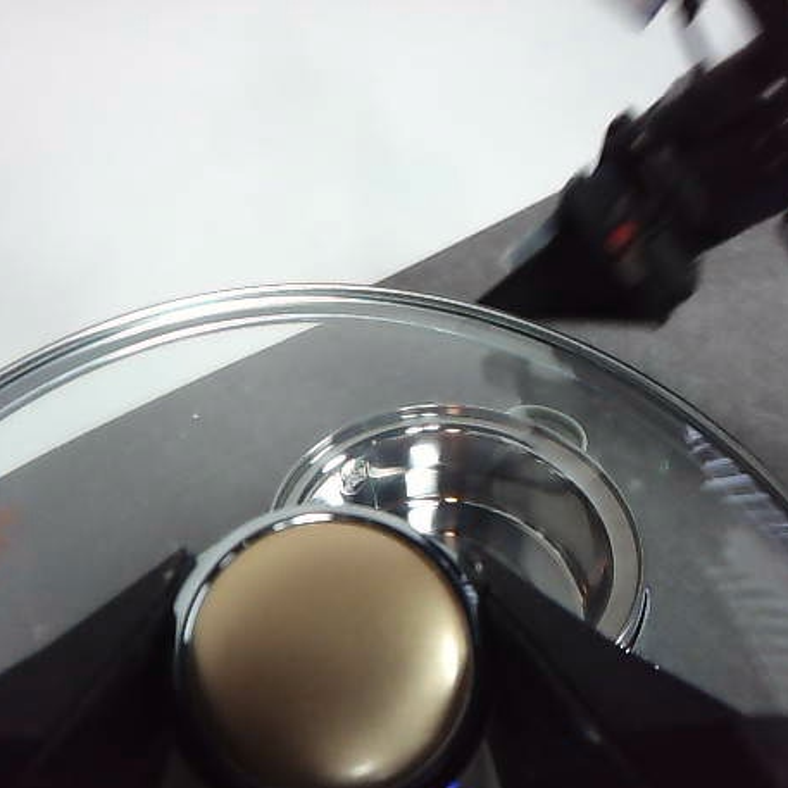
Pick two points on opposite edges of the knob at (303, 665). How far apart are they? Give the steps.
Real size ~ 3.8 cm
Edge pixels: (173, 665), (481, 665)
Size in the image = 481 - 173 = 308 px
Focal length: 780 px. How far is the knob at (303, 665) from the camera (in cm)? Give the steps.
Depth = focal length * real size / size in the image = 780 * 3.8 / 308 = 9.6 cm
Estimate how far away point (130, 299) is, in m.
0.752
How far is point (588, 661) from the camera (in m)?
0.091
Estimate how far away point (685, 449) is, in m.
0.181
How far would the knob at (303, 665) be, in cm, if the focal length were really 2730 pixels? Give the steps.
Depth = focal length * real size / size in the image = 2730 * 3.8 / 308 = 33.7 cm
